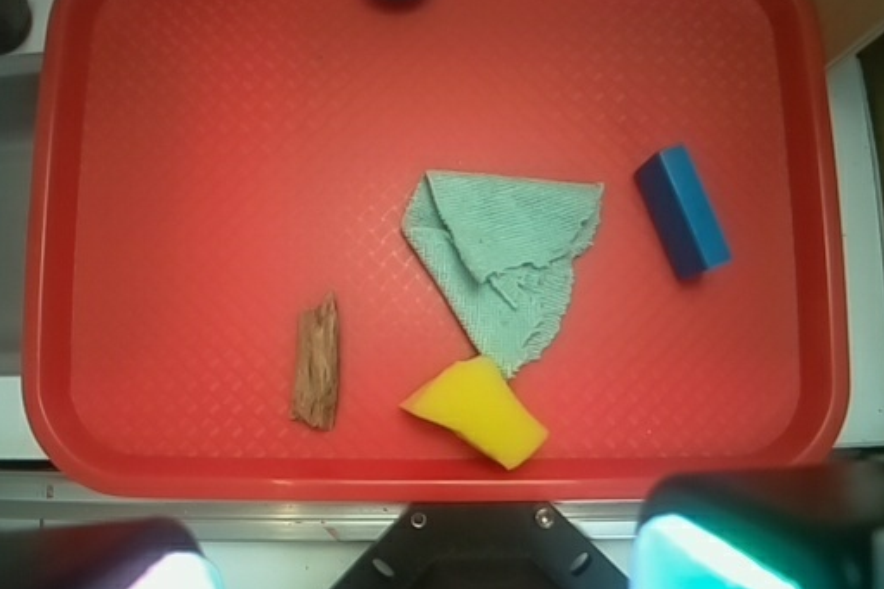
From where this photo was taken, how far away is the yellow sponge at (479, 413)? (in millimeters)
253 mm
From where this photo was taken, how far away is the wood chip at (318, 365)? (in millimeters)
270 mm
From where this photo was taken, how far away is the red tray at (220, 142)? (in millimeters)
287 mm
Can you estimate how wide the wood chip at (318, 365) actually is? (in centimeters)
2.2 cm
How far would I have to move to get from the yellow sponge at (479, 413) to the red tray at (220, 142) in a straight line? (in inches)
7.5 in
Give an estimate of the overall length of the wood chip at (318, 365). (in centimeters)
6.3 cm
